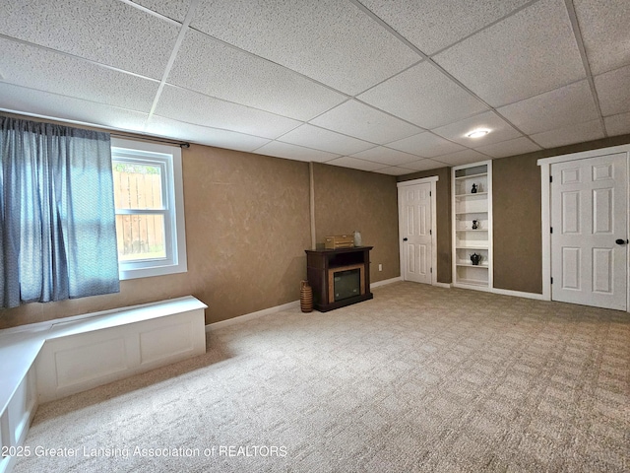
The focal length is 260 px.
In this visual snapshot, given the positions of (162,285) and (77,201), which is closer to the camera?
(77,201)

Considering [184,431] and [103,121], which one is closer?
[184,431]

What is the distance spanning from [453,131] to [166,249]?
366 cm

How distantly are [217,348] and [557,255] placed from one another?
5002 millimetres

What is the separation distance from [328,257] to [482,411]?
265 centimetres

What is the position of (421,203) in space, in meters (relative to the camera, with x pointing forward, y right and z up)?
(5.51, 2.26, 0.70)

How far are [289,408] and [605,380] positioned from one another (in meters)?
2.42

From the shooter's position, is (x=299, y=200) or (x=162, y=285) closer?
(x=162, y=285)

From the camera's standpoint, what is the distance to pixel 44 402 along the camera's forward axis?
6.58ft

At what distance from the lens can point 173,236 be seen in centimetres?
314

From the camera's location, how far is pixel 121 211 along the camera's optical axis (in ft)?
9.28

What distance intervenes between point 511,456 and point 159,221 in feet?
11.9

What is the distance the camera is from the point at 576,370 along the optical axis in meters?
2.17

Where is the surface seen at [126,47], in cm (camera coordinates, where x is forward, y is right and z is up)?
(149, -107, 107)

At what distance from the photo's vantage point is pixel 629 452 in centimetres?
139

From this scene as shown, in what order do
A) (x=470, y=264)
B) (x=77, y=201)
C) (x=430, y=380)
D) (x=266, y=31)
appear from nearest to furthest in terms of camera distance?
(x=266, y=31) < (x=430, y=380) < (x=77, y=201) < (x=470, y=264)

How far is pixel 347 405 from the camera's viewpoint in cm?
185

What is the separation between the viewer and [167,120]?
2.53 metres

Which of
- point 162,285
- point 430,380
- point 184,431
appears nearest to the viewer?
point 184,431

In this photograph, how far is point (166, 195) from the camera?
3.12m

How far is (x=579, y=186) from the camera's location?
12.4ft

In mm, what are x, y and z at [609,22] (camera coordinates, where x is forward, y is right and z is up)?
(1390, 1570, 1140)

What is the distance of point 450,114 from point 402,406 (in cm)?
259
